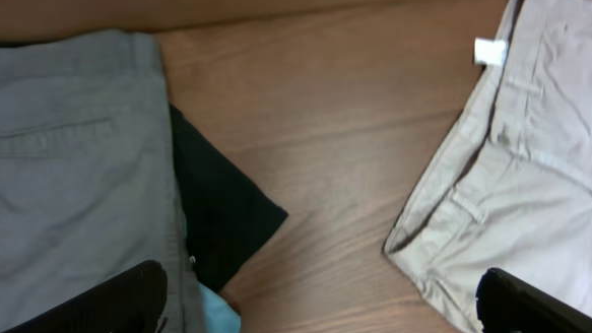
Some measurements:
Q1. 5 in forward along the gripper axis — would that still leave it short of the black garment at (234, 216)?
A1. yes

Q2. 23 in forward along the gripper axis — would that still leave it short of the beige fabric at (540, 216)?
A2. no

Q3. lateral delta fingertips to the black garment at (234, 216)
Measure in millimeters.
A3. 105 mm to the left

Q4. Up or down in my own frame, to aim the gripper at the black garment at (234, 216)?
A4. down

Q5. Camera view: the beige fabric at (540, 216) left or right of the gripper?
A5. right

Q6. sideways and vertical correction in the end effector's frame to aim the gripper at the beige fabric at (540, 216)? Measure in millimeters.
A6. 283 mm to the right and 180 mm down

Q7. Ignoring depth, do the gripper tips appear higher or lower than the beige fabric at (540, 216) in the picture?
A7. lower

